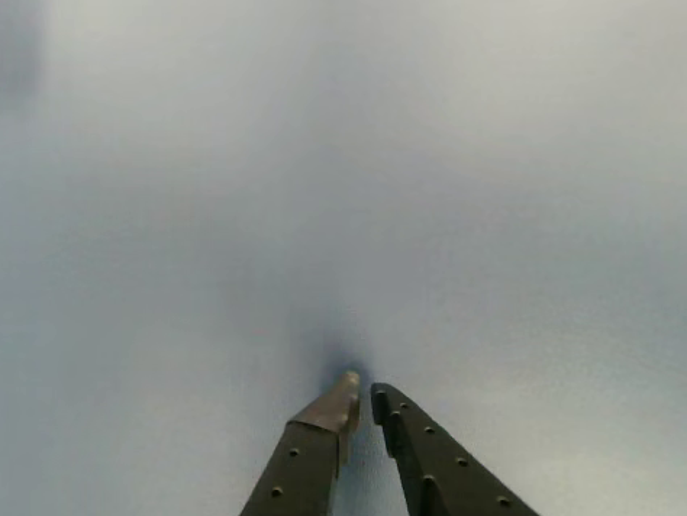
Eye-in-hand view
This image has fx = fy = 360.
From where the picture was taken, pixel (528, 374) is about 14 cm away.
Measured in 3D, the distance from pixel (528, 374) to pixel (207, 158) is 15 cm.
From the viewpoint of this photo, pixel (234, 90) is 15 cm away.
